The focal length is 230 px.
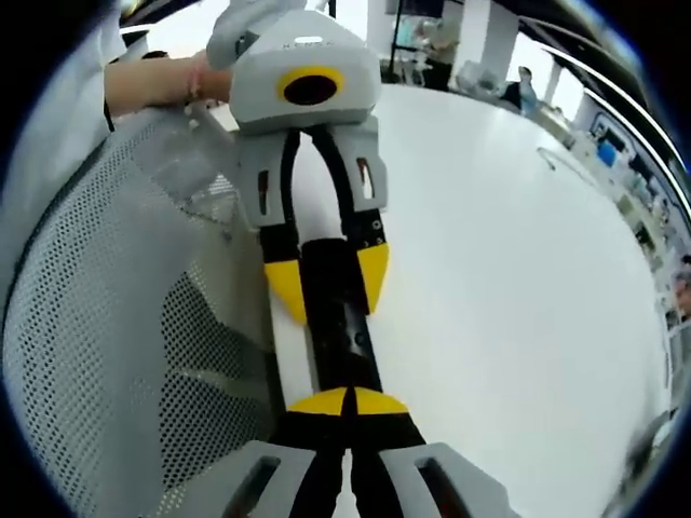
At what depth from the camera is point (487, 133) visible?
37.0cm

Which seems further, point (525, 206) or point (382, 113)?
point (382, 113)

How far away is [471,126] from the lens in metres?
0.376

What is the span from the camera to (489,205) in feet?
0.764

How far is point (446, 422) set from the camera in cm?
12.6

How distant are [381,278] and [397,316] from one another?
4.1 cm

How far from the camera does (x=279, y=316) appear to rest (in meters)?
0.156

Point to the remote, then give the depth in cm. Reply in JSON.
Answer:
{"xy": [340, 329], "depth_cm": 13.6}

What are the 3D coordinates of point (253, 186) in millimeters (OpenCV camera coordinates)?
(-53, -53, 115)

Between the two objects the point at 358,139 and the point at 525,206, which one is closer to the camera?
the point at 358,139

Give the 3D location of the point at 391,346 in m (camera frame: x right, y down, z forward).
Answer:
(0.031, 0.048, 0.154)

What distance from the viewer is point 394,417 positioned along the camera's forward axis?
73mm

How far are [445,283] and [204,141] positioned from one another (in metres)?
0.257

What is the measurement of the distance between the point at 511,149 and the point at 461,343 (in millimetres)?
467

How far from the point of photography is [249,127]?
0.094 meters

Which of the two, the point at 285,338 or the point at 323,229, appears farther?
the point at 323,229

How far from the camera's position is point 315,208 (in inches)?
8.48

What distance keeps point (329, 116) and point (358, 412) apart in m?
0.140
